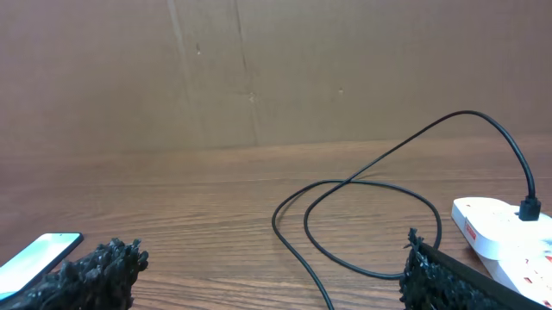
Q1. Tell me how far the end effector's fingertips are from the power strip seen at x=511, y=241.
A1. 277 millimetres

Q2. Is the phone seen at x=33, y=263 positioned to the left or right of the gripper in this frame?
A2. Left

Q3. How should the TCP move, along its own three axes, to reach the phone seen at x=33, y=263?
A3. 328 millimetres left, 221 millimetres down and 207 millimetres forward

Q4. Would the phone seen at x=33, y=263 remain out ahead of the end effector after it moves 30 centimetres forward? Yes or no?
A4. No

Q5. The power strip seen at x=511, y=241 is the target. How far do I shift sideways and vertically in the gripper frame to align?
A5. 219 millimetres right and 109 millimetres down

